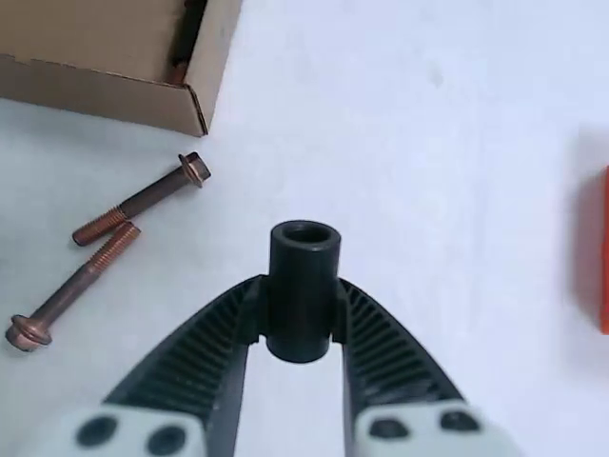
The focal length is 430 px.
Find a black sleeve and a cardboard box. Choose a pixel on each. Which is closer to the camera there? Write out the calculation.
Black sleeve: at (304, 249), depth ≈ 11.5 cm
Cardboard box: at (114, 90), depth ≈ 20.2 cm
Depths: 11.5 < 20.2
Closer to the camera: black sleeve
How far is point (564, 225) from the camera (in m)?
0.244
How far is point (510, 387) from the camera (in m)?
0.222
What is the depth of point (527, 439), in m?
0.217
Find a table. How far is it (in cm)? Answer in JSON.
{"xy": [428, 143], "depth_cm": 24.8}
